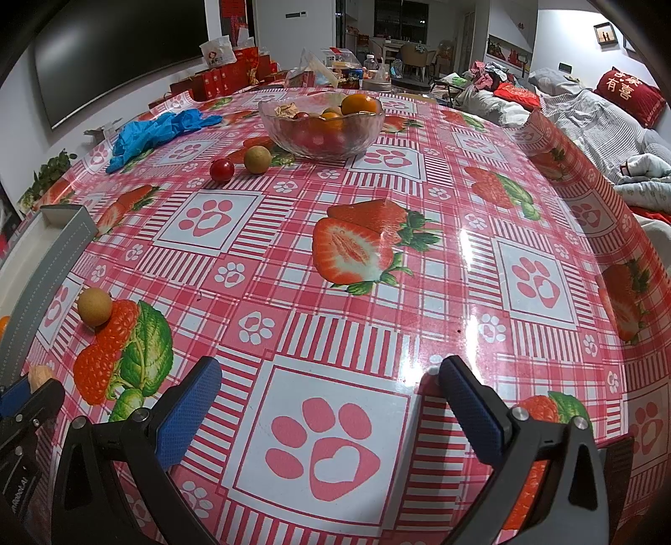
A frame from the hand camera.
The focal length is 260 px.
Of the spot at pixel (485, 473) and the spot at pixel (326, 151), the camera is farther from the spot at pixel (326, 151).
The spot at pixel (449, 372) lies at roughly 9.7 cm from the camera.
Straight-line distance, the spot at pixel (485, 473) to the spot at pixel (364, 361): 8.4 cm.
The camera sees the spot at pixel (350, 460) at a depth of 8.8 cm.
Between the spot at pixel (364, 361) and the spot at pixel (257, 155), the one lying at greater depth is the spot at pixel (257, 155).
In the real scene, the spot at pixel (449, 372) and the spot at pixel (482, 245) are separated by 10.9 cm, point to point.
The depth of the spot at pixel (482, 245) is 16.0 cm.
